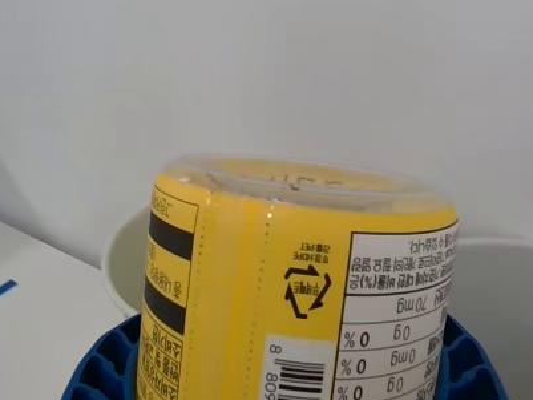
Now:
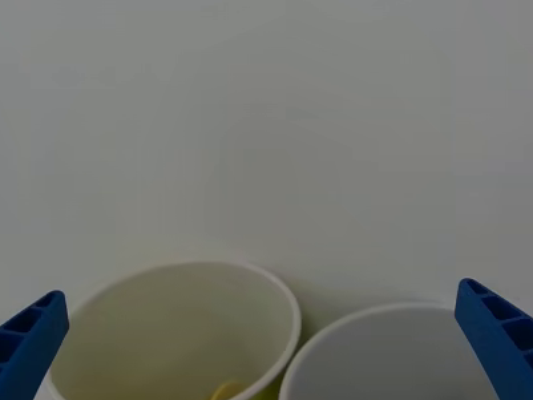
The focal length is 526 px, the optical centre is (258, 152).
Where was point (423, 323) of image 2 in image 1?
[510, 263]
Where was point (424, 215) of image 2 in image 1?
[530, 143]
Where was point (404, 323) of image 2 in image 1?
[489, 261]
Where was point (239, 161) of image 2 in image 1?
[318, 72]
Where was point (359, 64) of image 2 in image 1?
out of view
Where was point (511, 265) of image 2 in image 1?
out of view
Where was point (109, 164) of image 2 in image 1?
[172, 70]
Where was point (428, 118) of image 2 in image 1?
out of view
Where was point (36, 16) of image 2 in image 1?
out of view
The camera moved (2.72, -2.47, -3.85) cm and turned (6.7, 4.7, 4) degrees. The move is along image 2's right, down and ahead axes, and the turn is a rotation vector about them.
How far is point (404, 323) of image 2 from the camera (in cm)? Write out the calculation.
In image 1: (489, 261)
Lens distortion: small
Corrected for the turn = (489, 261) rotated by (-6.7, -4.7, -4) degrees = (454, 307)
Disparity in x = 454 - 404 = 50 px
Pixels from centre = 454 - 258 = 196 px
Depth = (focal length * move right - pixels from centre * move ahead) / disparity = (526 * 2.72 - 196 * (-3.85)) / 50 = (1430.72 - (-754.6)) / 50 = 2185.32 / 50 = 43.7 cm
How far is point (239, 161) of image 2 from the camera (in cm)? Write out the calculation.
In image 1: (318, 72)
Lens distortion: small
Corrected for the turn = (318, 72) rotated by (-6.7, -4.7, -4) degrees = (271, 132)
Disparity in x = 271 - 239 = 32 px
Pixels from centre = 271 - 258 = 13 px
Depth = (focal length * move right - pixels from centre * move ahead) / disparity = (526 * 2.72 - 13 * (-3.85)) / 32 = (1430.72 - (-50.05)) / 32 = 1480.77 / 32 = 46.3 cm
